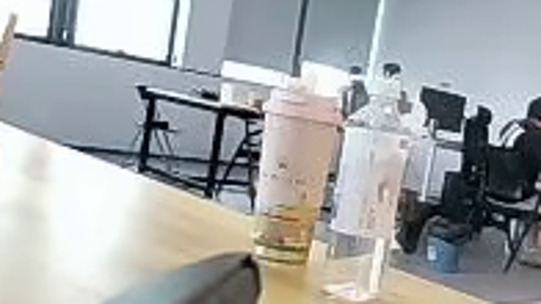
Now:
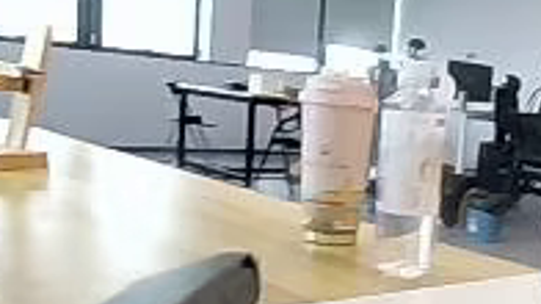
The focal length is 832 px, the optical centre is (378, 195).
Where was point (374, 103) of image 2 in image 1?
[337, 119]
